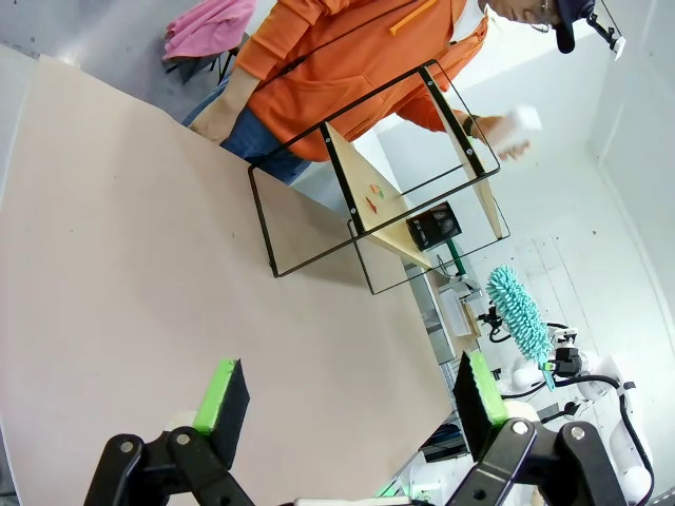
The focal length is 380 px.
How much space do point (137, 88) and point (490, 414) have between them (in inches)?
87.48

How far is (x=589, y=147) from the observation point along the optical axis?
139.70 inches

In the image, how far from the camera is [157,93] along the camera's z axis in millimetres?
1821

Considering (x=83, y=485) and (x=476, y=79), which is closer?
(x=83, y=485)

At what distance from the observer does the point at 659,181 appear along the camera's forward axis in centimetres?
247.1

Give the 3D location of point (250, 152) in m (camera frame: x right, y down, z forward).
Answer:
(-0.205, -0.259, 0.779)

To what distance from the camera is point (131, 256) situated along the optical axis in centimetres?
34.9

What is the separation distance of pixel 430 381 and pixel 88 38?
226.0cm

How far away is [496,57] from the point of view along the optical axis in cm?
222.0

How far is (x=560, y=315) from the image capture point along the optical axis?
3427 mm

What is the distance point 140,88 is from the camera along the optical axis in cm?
170.3

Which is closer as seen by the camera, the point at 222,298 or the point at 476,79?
the point at 222,298

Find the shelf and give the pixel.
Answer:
(411, 170)

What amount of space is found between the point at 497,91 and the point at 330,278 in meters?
2.670

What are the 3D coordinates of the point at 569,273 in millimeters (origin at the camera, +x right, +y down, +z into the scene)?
(2313, 14, 3474)

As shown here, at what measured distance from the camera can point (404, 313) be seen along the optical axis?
3.722 ft

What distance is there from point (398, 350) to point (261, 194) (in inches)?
20.71

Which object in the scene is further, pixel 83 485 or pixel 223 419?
pixel 83 485
